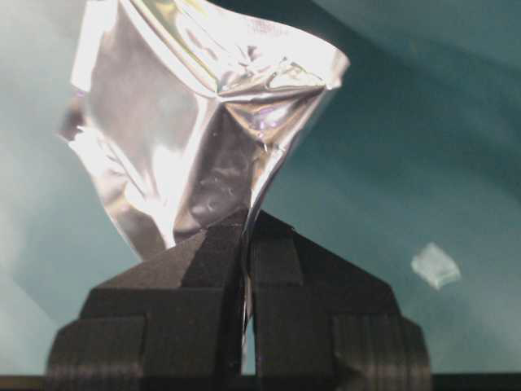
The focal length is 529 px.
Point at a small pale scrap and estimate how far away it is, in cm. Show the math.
Position in the image: (435, 265)
Edge pixels: (419, 251), (450, 283)
Apparent size = sqrt((450 - 419)^2 + (283 - 251)^2) = 45 px
Real size: about 1.5 cm
Depth = focal length * real size / apparent size = 529 * 1.5 / 45 = 17.6 cm
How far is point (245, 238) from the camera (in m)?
0.122
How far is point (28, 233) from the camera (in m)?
0.290
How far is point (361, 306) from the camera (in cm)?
8.3
